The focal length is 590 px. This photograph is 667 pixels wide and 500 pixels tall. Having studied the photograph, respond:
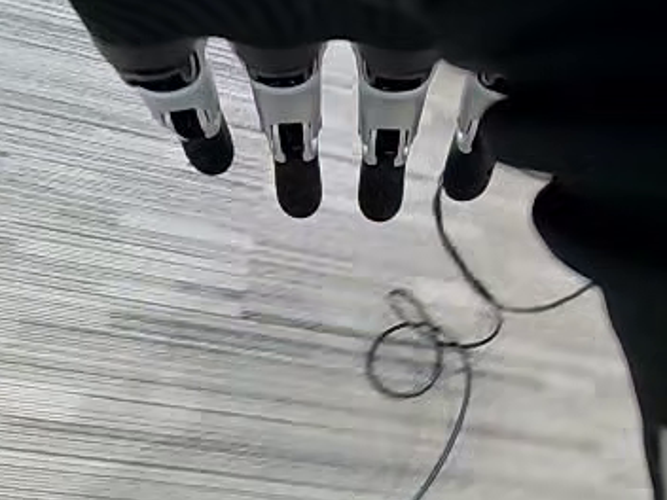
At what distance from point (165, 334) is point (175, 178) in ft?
0.670

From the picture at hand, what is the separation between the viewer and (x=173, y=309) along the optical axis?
68.5 cm

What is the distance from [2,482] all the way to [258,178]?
0.436 meters

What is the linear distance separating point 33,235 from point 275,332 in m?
0.294

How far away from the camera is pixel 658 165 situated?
0.193ft

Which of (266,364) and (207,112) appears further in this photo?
(266,364)

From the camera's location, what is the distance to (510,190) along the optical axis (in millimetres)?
858

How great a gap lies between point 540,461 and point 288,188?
61.1cm

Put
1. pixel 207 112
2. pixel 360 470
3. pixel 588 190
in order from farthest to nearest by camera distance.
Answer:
1. pixel 360 470
2. pixel 207 112
3. pixel 588 190

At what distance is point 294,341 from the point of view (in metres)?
0.692

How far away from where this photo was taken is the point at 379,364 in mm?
697

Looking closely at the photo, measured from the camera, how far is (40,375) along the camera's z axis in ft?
2.069

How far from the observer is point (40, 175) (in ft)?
2.396

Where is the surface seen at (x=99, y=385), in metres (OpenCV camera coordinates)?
(-0.246, 0.144, 0.635)

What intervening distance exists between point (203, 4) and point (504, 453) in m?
0.679

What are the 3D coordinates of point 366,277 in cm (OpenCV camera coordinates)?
(4.3, 3.6, 74.9)

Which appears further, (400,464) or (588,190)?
(400,464)

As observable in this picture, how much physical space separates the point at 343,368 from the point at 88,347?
0.919 feet

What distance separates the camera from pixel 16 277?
2.209ft

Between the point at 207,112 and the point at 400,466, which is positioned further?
the point at 400,466

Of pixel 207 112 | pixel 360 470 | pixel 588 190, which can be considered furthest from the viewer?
pixel 360 470

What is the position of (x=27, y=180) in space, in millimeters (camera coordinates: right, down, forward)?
(-357, -80, 725)

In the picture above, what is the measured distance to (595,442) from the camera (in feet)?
2.272
